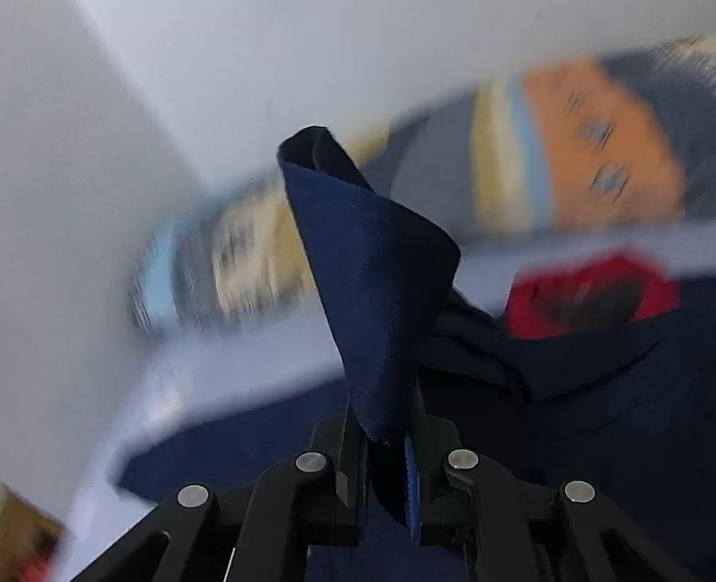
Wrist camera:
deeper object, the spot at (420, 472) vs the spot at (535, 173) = The spot at (535, 173)
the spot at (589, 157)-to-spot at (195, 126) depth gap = 25.3 in
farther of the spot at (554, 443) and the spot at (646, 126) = The spot at (646, 126)
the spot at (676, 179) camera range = 11.7 in
